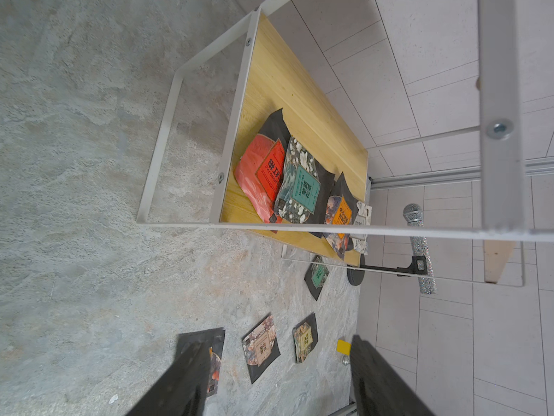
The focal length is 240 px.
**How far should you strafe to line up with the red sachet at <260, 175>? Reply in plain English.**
Lining my fingers up with the red sachet at <260, 175> takes a sideways move of 1.9 cm left.

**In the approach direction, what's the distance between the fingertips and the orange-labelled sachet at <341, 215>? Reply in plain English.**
To be level with the orange-labelled sachet at <341, 215>, the gripper must still advance 22.7 cm.

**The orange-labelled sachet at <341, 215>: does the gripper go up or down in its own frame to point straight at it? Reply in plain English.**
For pointing at the orange-labelled sachet at <341, 215>, the required vertical shift in the gripper's own frame is down.

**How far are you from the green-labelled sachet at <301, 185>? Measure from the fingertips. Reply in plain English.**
The green-labelled sachet at <301, 185> lies roughly 17.5 cm from the fingertips.

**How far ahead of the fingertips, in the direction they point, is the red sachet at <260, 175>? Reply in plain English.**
Measured along the approach axis, the fingertips are short of the red sachet at <260, 175> by 14.3 cm.

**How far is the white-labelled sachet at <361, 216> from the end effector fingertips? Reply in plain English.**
The distance separating the white-labelled sachet at <361, 216> from the fingertips is 31.7 cm.

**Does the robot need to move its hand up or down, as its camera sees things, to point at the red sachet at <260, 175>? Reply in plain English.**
In the camera picture, the jaws need to travel toward the red sachet at <260, 175> by going up.

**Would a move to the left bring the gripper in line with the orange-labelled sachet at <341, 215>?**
No.

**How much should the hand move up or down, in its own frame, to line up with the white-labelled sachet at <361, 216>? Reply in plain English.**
For the arm to point straight at the white-labelled sachet at <361, 216>, its up/down shift in the tool frame is 8.7 cm down.

